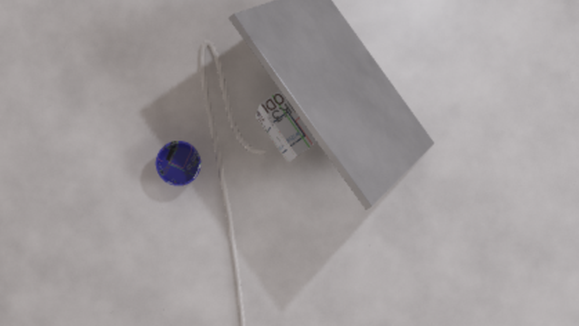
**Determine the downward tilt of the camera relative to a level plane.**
84 degrees

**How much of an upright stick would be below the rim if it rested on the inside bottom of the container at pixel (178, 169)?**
2.4 cm

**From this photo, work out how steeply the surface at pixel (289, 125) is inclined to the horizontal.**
0 degrees

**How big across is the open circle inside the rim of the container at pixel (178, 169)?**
3.6 cm

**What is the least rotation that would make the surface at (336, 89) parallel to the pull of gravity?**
37 degrees

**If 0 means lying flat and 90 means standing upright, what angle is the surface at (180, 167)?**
0 degrees

